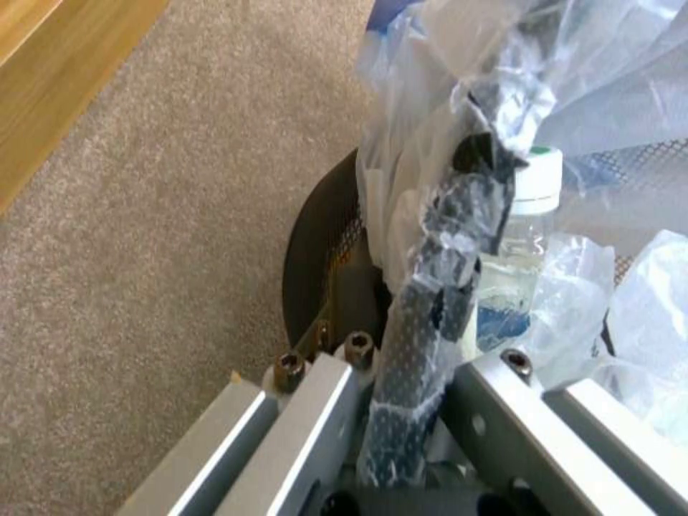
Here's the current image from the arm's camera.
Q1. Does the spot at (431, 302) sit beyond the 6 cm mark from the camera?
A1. Yep.

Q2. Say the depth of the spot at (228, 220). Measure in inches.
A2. 14.1 in.

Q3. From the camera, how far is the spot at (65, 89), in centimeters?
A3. 29.8 cm.

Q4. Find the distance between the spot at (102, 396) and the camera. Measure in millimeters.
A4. 290 mm.

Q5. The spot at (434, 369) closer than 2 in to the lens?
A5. Nope.

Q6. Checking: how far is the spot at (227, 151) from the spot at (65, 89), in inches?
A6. 5.5 in.

